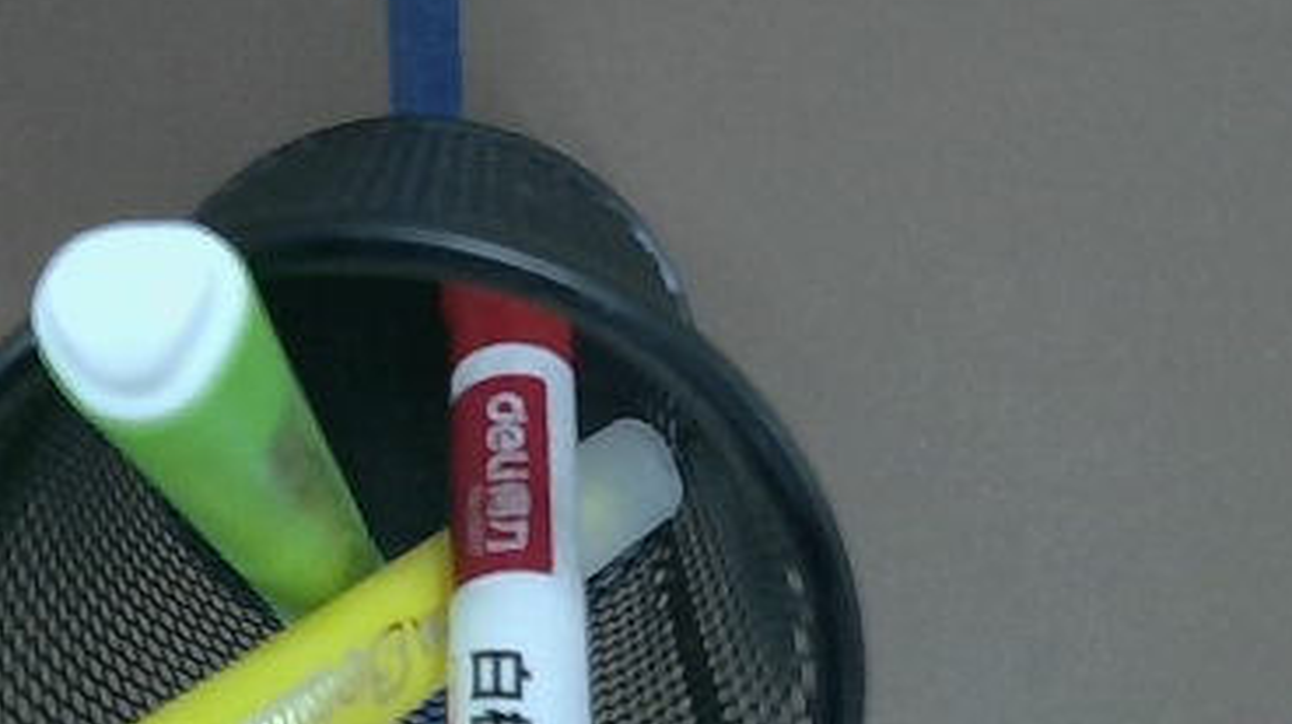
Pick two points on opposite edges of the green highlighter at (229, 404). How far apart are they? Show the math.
Actual span ≈ 1.4 cm
Edge pixels: (127, 456), (293, 373)
Span in pixels = √((293 − 127)² + (456 − 373)²) = 186 px
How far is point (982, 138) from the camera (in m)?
0.219
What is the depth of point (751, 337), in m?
0.229
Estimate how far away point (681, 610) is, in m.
0.199
